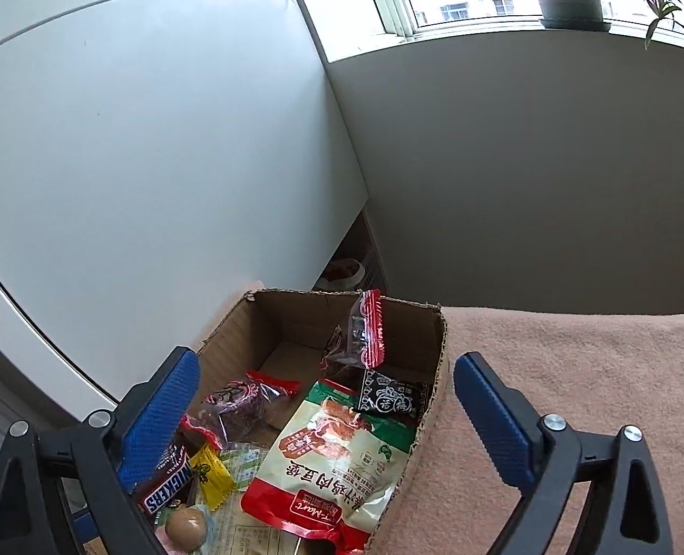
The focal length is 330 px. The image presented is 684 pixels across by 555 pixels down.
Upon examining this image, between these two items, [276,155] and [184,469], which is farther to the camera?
[276,155]

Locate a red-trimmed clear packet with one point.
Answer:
[359,337]

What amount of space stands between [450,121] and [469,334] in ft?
1.456

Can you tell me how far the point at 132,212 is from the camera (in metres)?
0.263

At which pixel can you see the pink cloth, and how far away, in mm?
(586, 377), 168 mm

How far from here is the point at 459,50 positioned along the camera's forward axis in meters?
0.420

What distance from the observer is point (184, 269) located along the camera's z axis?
326mm

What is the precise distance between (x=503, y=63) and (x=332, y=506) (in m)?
0.603

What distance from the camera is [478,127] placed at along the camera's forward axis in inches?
19.73

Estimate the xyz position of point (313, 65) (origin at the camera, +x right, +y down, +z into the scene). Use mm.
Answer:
(-48, -388, 501)

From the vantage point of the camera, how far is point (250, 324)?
25.8cm

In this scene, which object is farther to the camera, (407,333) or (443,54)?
(443,54)

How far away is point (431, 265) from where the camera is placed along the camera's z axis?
2.515 ft

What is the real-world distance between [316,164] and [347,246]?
27.6 cm

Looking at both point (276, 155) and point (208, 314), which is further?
point (276, 155)

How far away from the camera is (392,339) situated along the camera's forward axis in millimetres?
220

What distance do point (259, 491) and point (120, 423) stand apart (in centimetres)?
10.2

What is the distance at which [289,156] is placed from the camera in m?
0.468

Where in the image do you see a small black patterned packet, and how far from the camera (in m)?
(388, 394), 0.187 m

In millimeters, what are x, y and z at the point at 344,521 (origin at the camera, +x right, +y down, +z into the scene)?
(3, 121, 128)
